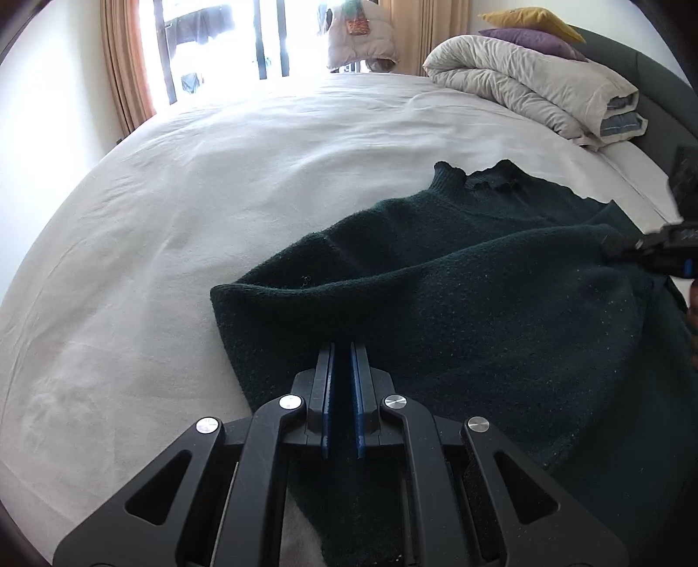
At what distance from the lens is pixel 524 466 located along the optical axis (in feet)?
0.143

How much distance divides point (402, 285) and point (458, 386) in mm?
56

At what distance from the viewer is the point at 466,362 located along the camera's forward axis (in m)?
0.112

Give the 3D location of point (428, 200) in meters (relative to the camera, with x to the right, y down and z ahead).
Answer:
(0.063, -0.066, 0.190)

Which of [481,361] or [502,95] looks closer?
[481,361]

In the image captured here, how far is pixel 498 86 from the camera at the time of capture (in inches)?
27.25

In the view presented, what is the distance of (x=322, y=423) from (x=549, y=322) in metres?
0.137

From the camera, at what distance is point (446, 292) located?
0.131 m

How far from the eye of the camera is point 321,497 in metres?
0.082

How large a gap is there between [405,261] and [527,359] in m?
0.086

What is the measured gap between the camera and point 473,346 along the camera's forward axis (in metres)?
0.116

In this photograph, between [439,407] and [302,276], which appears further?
[302,276]

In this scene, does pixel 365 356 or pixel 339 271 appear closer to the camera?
pixel 365 356

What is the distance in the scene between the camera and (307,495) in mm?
83

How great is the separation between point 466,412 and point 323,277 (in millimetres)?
95

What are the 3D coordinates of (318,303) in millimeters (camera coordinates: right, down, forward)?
(-12, 7, 121)

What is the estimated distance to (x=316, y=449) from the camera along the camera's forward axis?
0.062 metres

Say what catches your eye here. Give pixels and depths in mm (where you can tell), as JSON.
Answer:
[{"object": "white bed sheet", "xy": [196, 209]}, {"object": "dark green knit sweater", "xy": [480, 297], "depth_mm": 128}, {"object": "dark headboard", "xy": [645, 70]}, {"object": "rolled beige duvet", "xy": [532, 83]}]
